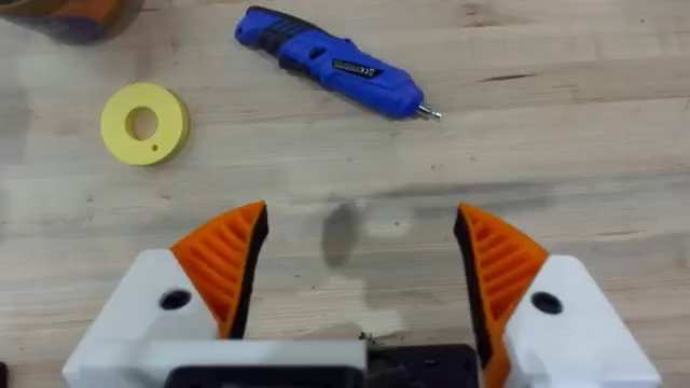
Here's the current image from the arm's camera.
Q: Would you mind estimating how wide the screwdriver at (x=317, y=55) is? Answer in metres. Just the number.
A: 0.053
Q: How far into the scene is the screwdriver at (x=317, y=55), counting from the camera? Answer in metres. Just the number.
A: 0.397
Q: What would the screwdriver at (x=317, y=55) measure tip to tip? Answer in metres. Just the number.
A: 0.208
